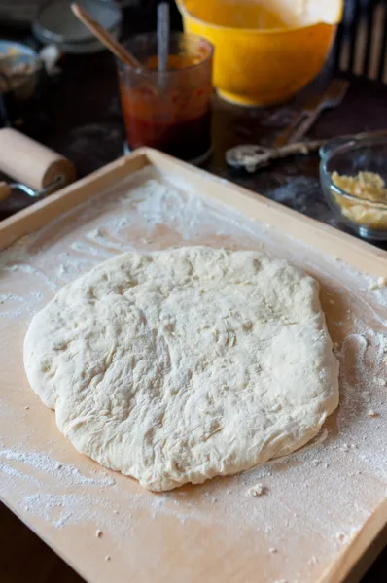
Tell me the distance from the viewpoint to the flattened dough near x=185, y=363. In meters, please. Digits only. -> 0.731
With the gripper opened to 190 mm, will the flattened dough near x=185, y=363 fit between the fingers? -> no
